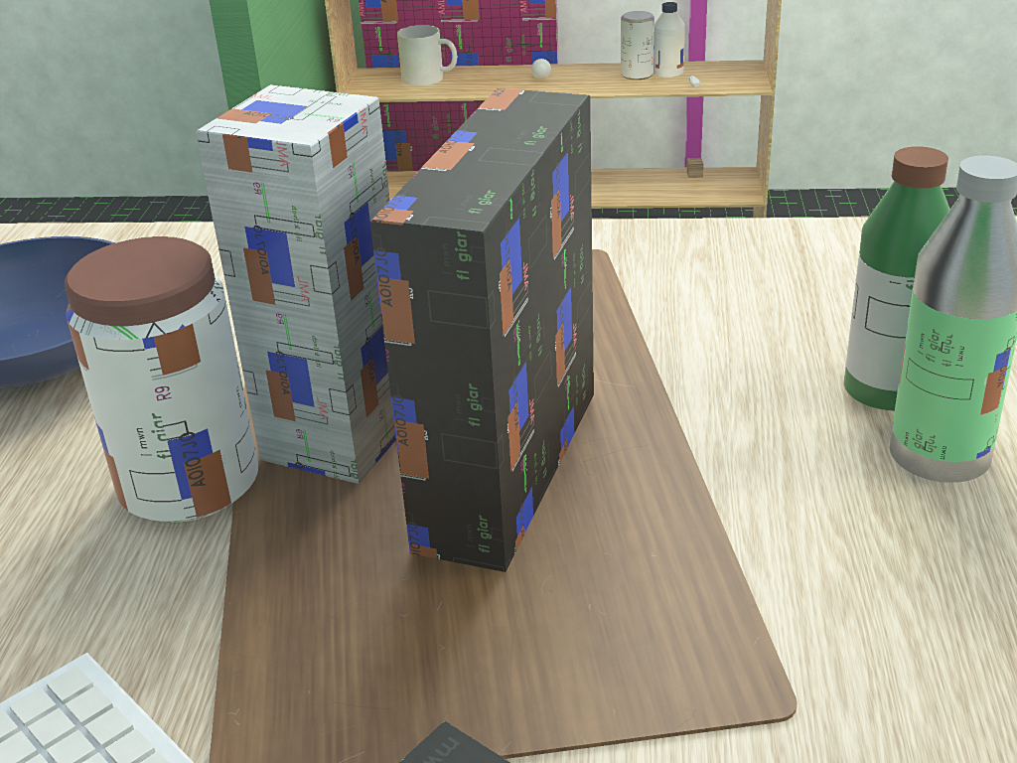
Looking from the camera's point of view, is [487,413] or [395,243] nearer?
[395,243]

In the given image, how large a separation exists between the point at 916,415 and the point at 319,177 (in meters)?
0.36

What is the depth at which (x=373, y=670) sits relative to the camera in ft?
2.01

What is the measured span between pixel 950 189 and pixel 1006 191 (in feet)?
8.67

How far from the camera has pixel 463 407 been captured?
2.018 feet

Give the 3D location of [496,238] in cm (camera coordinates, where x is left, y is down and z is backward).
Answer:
(0.6, -6.6, -57.4)

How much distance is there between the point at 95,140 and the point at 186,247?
275.3 centimetres

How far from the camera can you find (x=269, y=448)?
29.69 inches

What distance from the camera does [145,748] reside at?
0.56 metres

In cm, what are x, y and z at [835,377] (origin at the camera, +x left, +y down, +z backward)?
(-21.5, -0.3, -81.5)

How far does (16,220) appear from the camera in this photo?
321.9cm

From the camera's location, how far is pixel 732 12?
114.90 inches

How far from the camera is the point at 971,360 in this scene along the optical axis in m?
0.67

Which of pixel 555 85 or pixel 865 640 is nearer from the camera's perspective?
pixel 865 640

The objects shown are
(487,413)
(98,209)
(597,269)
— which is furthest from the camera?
(98,209)

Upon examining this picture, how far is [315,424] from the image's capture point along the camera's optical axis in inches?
28.61

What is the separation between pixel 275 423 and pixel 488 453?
172 mm

